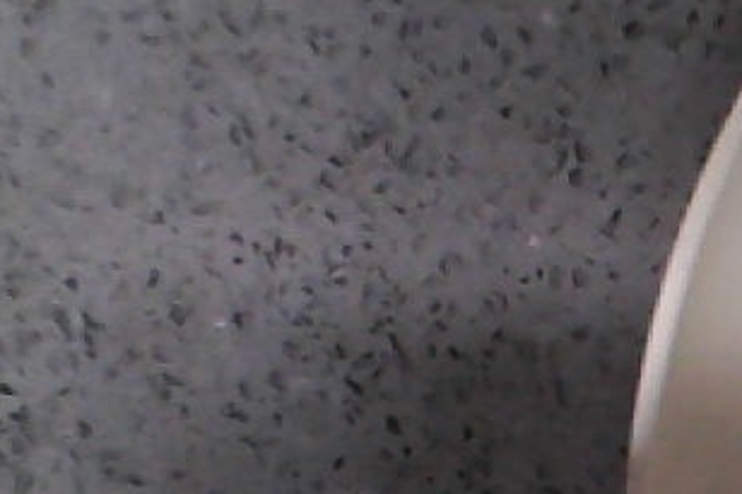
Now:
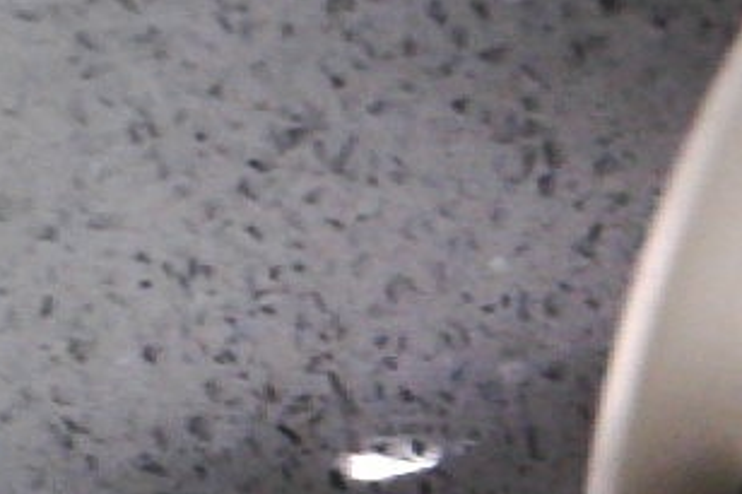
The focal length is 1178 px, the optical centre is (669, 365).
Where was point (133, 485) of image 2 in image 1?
[219, 430]
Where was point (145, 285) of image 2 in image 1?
[237, 261]
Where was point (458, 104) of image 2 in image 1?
[505, 112]
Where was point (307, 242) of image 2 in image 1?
[375, 225]
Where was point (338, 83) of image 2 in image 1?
[406, 94]
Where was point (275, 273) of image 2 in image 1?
[348, 251]
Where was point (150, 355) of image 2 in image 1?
[239, 319]
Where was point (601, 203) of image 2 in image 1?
[620, 192]
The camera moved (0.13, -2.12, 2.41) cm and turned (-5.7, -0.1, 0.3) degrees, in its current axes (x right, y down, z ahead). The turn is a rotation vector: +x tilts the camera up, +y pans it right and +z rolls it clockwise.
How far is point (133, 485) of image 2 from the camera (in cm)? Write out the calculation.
Same point in image 1: (219, 430)
Lens distortion: small
Corrected for the turn = (219, 430) rotated by (5.7, 0.1, -0.3) degrees = (222, 315)
Shift in y = 315 - 485 = -170 px
Pixels from centre = 315 - 365 = -50 px
Depth = (focal length * move down - pixels from centre * move ahead) / shift = (1178 * (-2.12) - (-50) * 2.41) / (-170) = (-2497.36 - (-120.5)) / (-170) = -2376.86 / (-170) = 14.0 cm
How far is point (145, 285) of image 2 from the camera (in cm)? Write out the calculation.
Same point in image 1: (237, 261)
Lens distortion: small
Corrected for the turn = (237, 261) rotated by (5.7, 0.1, -0.3) degrees = (233, 144)
Shift in y = 144 - 285 = -141 px
Pixels from centre = 144 - 365 = -221 px
Depth = (focal length * move down - pixels from centre * move ahead) / shift = (1178 * (-2.12) - (-221) * 2.41) / (-141) = (-2497.36 - (-532.61)) / (-141) = -1964.75 / (-141) = 13.9 cm
